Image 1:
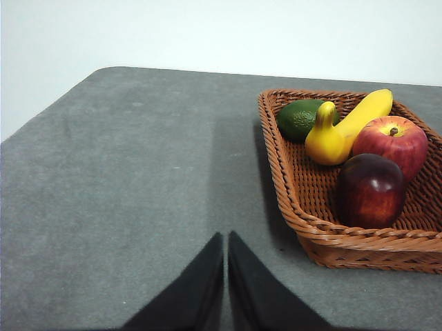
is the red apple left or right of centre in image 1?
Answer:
right
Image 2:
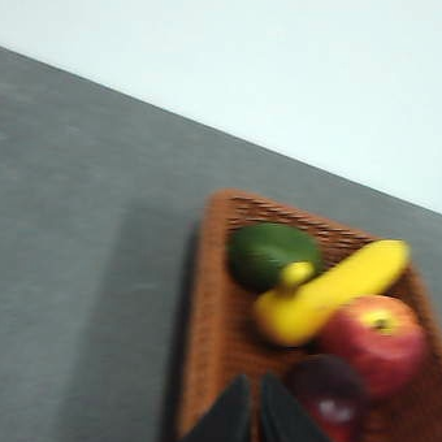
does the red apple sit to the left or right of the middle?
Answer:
right
